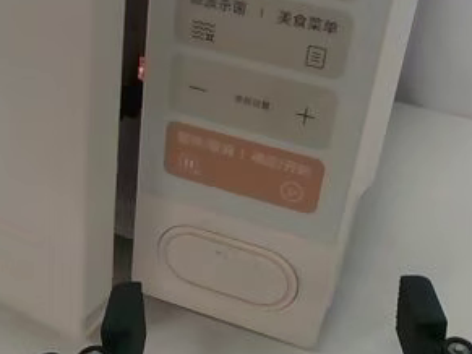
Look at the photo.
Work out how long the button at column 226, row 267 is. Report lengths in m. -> That's around 0.057 metres.
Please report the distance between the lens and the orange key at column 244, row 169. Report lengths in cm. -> 22.8 centimetres.
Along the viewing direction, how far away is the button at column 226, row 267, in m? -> About 0.248 metres from the camera.
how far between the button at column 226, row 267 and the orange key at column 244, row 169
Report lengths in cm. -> About 4.6 centimetres.
